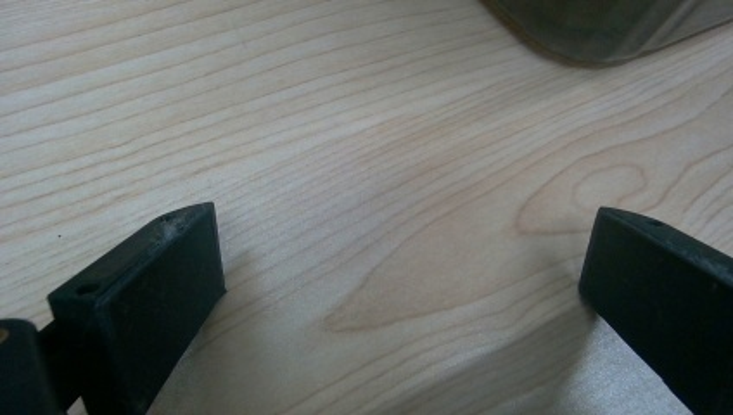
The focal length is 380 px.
### Give me the range from the camera to point x=562, y=367. Tell me briefly.
0.088 m, roughly.

### Let me know the depth of point x=248, y=128. Tell me briefly.
0.118 m, roughly.

### Is the distance from the camera to point x=704, y=191 greater than the distance to point x=71, y=38? Write 1 for yes and 0 for no.
0

### Straight-line distance, point x=248, y=128 to point x=71, y=38? Answer in a sentence.
That's roughly 0.079 m.

